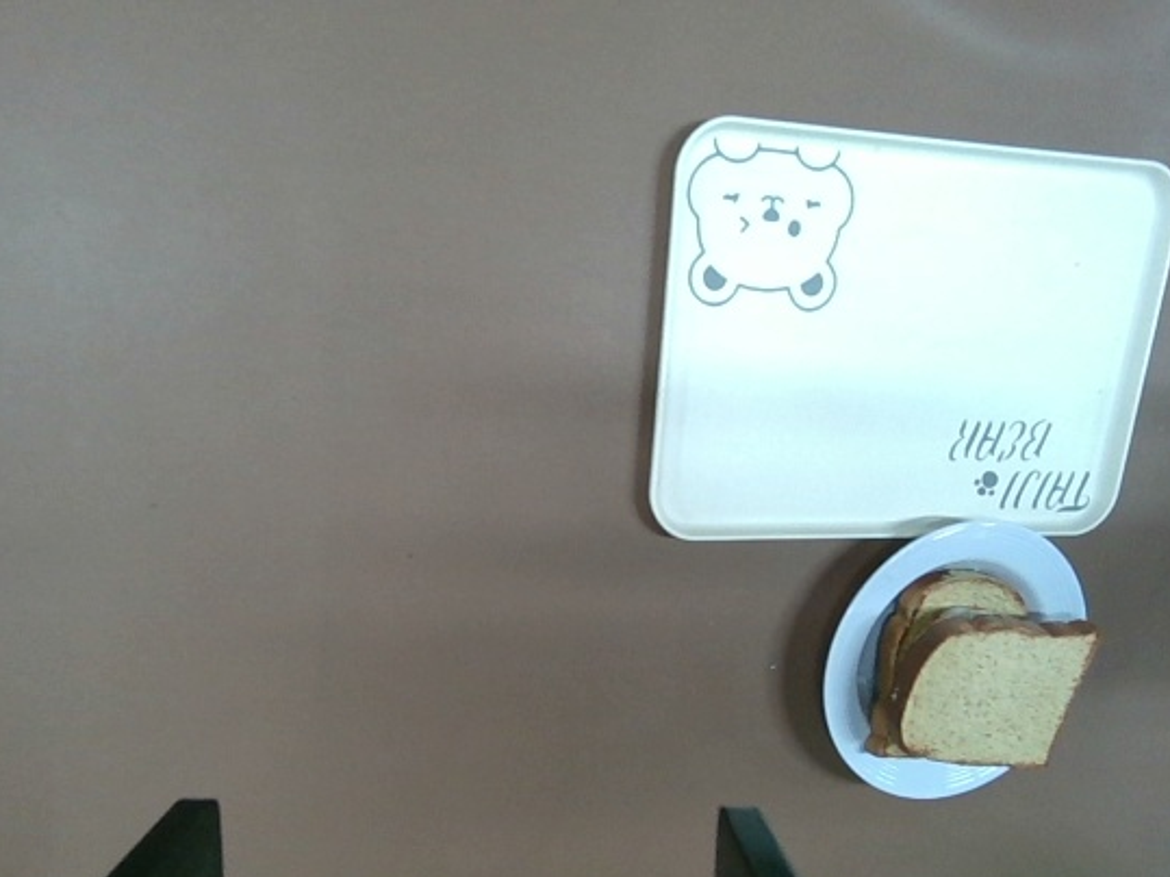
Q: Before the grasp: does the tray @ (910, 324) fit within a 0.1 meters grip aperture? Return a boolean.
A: False
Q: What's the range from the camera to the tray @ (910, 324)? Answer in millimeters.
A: Roughly 577 millimeters.
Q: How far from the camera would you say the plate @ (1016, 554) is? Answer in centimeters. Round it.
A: Roughly 60 centimeters.
